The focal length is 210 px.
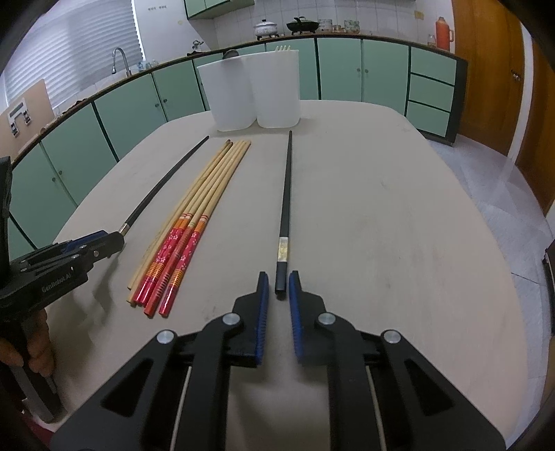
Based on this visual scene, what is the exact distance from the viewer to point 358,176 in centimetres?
19.7

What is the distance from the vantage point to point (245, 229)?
166 mm

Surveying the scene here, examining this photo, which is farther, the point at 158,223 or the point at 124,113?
the point at 124,113

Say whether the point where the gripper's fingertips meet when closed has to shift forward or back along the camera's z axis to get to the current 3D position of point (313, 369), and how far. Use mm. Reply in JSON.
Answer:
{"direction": "back", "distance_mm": 37}

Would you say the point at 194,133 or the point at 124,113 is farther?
the point at 124,113

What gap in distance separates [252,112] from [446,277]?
1.106 feet

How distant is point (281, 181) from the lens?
203mm

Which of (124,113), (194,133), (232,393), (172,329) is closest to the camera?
(232,393)

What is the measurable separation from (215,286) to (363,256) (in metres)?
0.101

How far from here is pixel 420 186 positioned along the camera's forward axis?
177mm

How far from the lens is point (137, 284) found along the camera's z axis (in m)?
0.131

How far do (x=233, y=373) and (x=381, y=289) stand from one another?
100 mm

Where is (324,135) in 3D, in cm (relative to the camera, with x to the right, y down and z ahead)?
(6.3, -12.6, 26.8)

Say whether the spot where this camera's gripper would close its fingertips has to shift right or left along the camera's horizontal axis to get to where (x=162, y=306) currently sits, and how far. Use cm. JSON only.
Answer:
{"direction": "left", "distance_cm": 7.8}

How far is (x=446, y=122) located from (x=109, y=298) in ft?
6.424

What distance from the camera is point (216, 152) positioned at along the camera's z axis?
0.891 feet

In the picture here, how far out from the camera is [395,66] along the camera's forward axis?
3.416 ft

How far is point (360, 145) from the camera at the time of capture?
24.0 centimetres

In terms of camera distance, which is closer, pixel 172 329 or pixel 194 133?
pixel 172 329

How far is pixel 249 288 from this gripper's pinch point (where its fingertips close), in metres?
0.020

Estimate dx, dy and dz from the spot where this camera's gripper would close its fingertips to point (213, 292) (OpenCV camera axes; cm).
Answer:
(-4.4, 0.6, 0.1)

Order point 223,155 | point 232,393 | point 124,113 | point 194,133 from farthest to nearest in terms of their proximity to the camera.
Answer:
point 124,113 → point 194,133 → point 223,155 → point 232,393

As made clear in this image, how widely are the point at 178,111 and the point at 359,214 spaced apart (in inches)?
69.74

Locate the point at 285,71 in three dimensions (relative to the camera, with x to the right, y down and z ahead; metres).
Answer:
(0.010, -0.213, 0.234)

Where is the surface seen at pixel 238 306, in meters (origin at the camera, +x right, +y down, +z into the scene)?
(-0.018, 0.035, 0.089)

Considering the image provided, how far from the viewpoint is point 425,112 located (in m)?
1.173

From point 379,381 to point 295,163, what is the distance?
212mm
